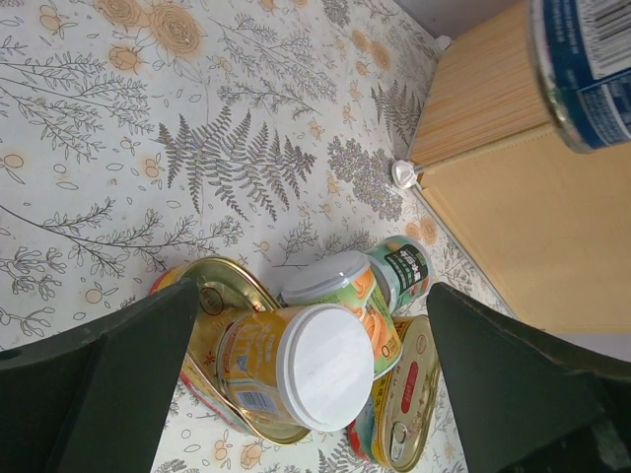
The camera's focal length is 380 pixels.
Lengthwise, the small pale-lidded yellow can at 294,365 comes in at around 3.7 inches.
To fit around the small pale-lidded yellow can at 294,365, the fingers should spread 2.3 inches.
The segment joining the gold oval tin at 229,288 and the white lid at 325,362 has a length of 3.5 inches.
The distance between the lens and the gold oval tin at 229,288 is 9.9 inches.
The range from the camera to the small pale-lidded yellow can at 294,365 is 7.3 inches.
